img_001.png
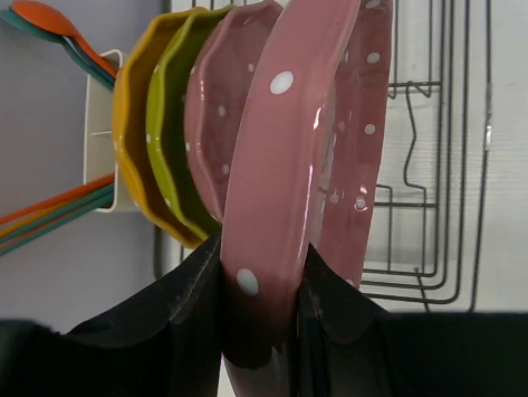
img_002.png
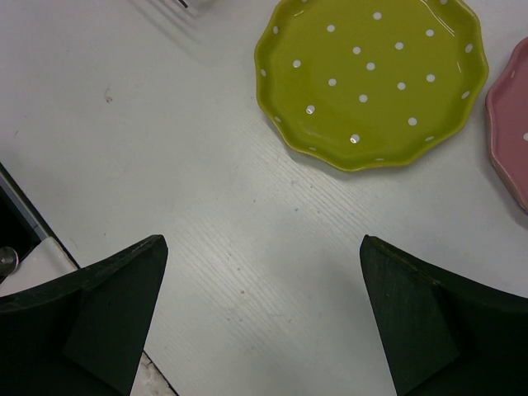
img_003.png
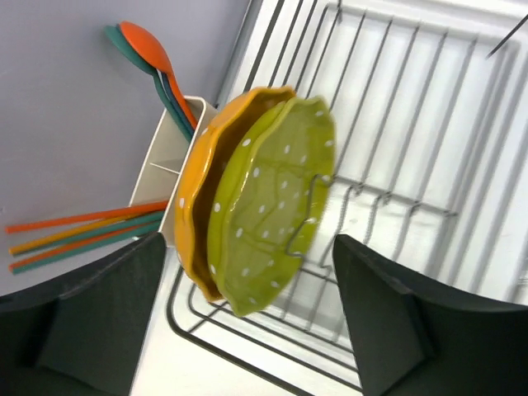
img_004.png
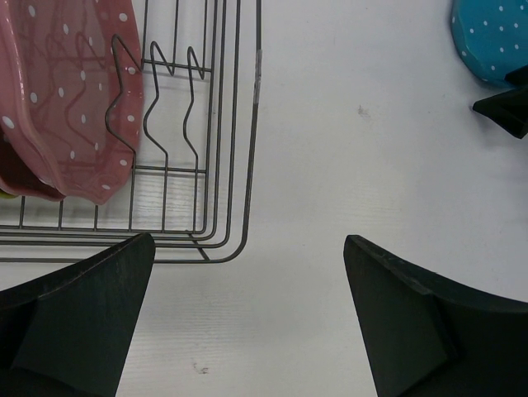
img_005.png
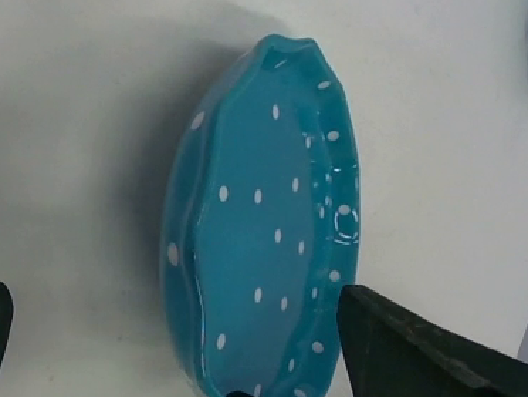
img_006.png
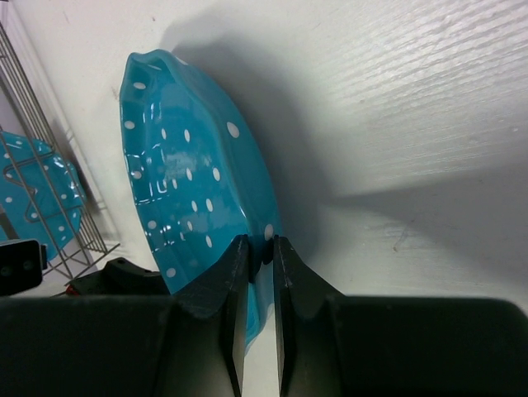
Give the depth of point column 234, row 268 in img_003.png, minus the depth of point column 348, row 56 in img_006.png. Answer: 11.9 centimetres
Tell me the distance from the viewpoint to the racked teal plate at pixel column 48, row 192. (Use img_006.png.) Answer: 45.8 centimetres
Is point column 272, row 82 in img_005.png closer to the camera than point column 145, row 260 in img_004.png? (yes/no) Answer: No
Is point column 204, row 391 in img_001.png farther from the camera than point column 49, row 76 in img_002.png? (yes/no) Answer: No
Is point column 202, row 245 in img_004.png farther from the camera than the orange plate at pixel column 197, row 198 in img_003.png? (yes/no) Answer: Yes
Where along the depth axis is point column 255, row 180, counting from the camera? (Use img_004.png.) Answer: 36.3 centimetres
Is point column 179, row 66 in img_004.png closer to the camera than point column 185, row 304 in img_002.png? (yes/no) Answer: No
